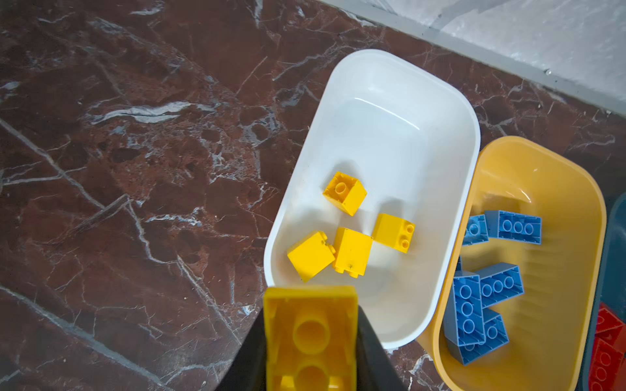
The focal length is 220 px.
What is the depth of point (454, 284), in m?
0.23
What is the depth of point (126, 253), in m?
0.23
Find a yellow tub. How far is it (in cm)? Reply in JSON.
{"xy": [527, 181], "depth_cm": 27.8}
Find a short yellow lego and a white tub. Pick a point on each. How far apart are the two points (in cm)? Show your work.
Short yellow lego: at (353, 243), depth ≈ 22.7 cm
White tub: at (394, 132), depth ≈ 27.3 cm
Difference across the image ≈ 13.4 cm
Depth difference = 27.3 - 22.7 = 4.6 cm
Straight-line distance = √(difference across the image² + depth difference²) = √(13.4² + 4.6²) = 14.2 cm
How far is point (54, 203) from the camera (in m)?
0.22
